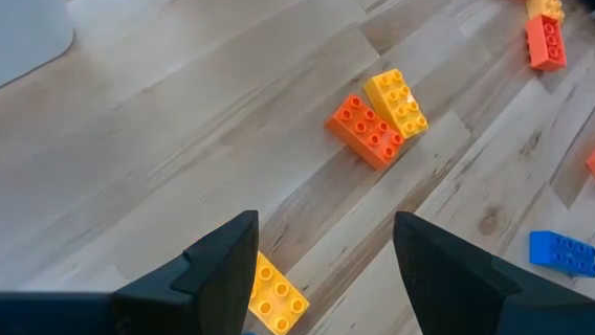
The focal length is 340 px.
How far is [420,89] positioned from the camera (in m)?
0.346

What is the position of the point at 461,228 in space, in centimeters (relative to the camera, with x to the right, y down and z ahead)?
(15.6, 5.9, 32.0)

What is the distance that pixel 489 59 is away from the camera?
39.1cm

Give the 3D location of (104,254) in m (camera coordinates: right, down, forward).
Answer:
(-0.128, 0.058, 0.224)

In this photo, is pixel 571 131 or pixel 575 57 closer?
pixel 571 131

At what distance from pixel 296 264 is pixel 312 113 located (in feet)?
0.422

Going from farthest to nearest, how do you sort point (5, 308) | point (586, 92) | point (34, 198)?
point (586, 92), point (34, 198), point (5, 308)

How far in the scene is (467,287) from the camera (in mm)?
68

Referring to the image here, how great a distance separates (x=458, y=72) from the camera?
1.210 feet

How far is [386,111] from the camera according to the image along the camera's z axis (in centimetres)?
30.6

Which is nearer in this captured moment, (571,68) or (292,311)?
(292,311)

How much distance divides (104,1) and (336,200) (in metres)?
0.243

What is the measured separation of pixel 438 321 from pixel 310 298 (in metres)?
0.192

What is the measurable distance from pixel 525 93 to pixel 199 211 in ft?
1.281

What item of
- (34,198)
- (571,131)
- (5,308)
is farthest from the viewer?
(571,131)

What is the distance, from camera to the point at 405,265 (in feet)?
0.313

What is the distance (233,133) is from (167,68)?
72 mm

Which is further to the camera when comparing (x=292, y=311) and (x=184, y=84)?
(x=184, y=84)

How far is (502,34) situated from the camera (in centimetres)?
41.0

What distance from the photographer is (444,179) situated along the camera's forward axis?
0.328 metres

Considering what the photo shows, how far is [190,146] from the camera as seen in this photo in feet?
0.851

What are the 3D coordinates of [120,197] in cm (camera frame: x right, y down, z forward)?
(-12.2, 2.1, 23.6)

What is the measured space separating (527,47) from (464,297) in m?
0.467
